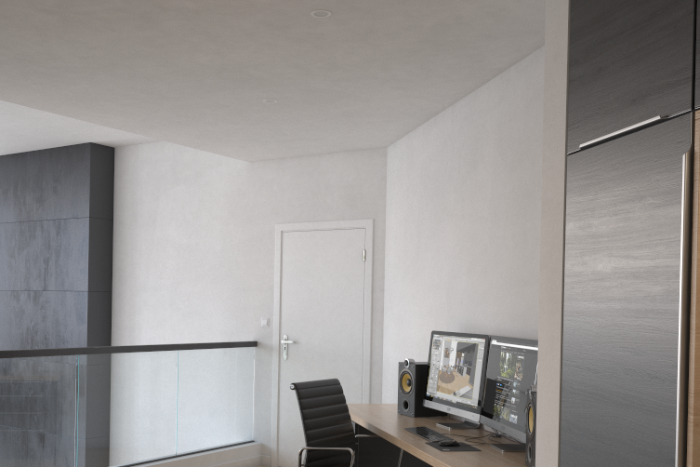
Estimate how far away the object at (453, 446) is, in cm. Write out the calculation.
Endpoints: (426, 444), (480, 450)
True size ≈ 26.1 cm
Apparent size = √((480 − 426)² + (450 − 444)²) = 54 px
Focal length ≈ 820 px
Distance = focal length × true size / apparent size = 820 × 26.1 / 54 = 396.3 cm
